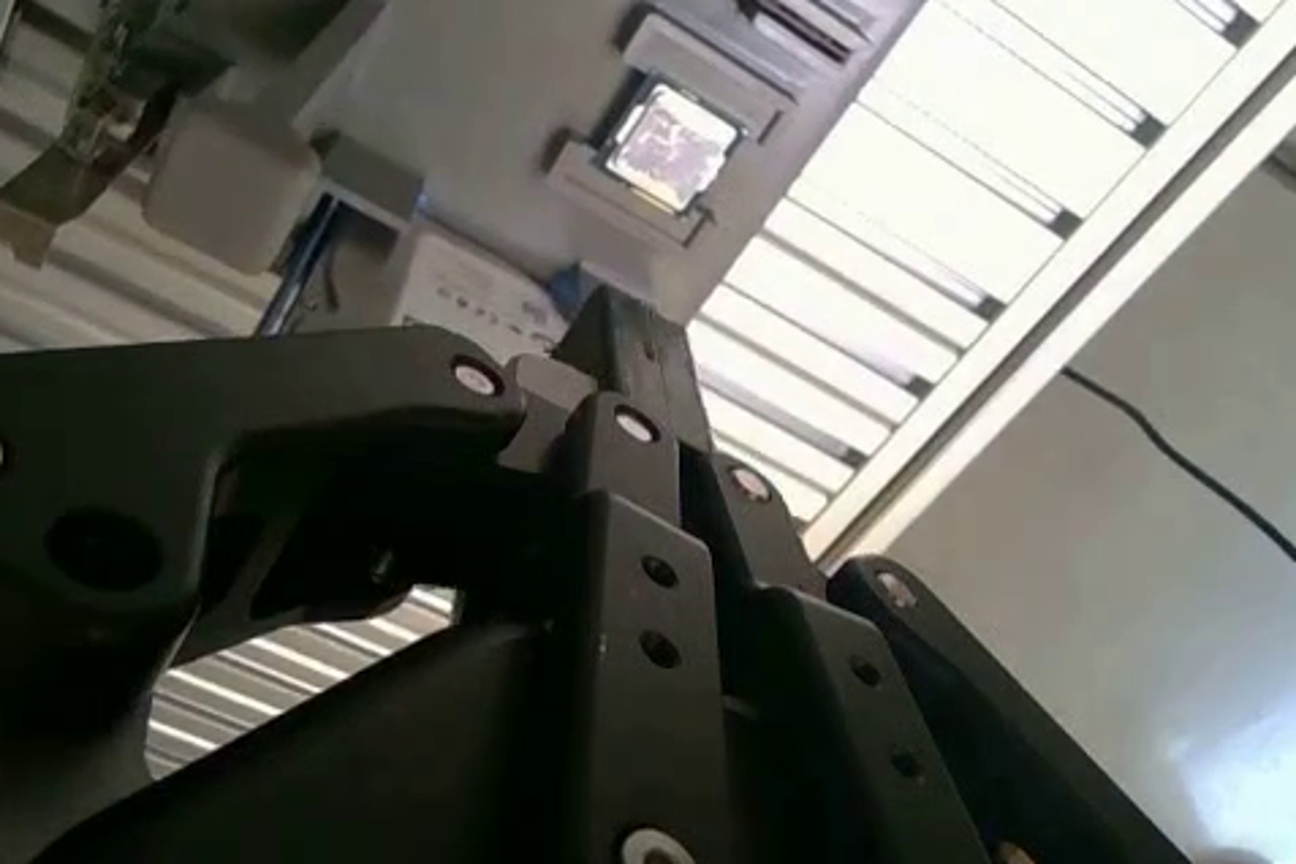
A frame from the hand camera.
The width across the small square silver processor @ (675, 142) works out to 0.034 meters.
